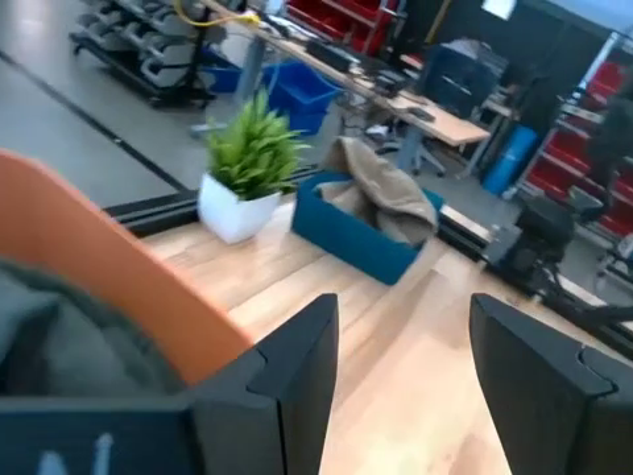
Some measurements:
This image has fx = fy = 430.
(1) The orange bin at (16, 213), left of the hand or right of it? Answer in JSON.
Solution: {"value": "left"}
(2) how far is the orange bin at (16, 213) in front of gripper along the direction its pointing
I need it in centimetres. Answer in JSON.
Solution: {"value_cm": 18.2}
